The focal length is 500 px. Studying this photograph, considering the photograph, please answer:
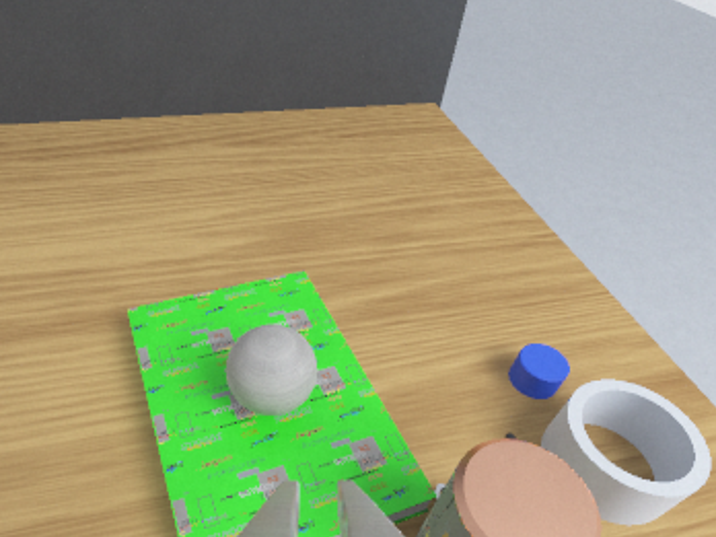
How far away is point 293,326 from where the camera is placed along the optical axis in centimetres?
43.5

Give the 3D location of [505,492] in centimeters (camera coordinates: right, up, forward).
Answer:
(7.4, -11.6, 25.1)

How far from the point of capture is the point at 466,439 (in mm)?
399

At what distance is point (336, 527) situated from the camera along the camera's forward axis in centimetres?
30.3

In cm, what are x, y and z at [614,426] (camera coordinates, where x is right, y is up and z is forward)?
(20.8, -13.4, 42.4)

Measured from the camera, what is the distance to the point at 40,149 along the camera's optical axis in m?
0.656

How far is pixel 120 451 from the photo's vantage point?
1.131 feet

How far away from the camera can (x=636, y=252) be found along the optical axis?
2134 millimetres

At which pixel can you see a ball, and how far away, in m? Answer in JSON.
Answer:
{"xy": [270, 369], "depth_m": 0.321}

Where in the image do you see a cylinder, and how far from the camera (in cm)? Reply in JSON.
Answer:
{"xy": [538, 371], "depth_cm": 43.0}

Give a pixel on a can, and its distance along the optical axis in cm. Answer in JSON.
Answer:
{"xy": [509, 529], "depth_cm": 23.6}

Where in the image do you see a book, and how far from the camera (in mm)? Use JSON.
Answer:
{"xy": [254, 449], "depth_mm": 337}

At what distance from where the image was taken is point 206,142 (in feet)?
2.355

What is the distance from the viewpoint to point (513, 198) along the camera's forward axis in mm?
696
